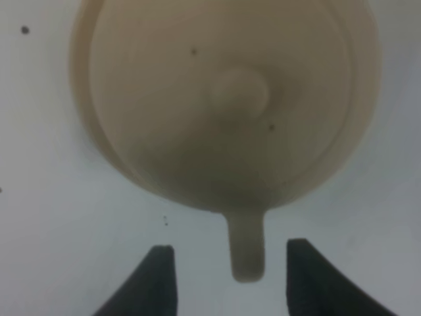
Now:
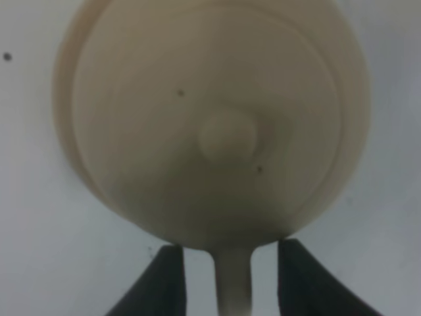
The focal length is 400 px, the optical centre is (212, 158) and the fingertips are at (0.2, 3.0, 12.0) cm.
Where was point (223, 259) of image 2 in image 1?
[234, 221]
